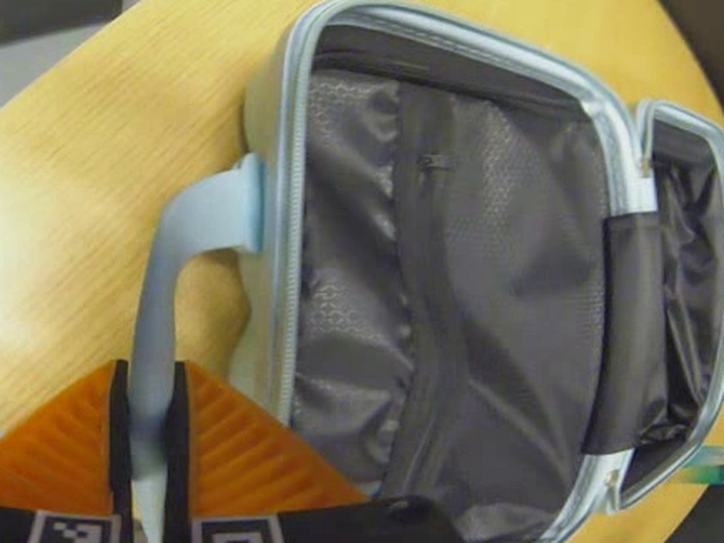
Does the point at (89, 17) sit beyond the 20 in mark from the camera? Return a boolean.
true
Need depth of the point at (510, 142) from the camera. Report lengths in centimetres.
24.5
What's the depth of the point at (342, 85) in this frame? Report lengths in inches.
7.5
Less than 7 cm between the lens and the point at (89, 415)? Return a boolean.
false
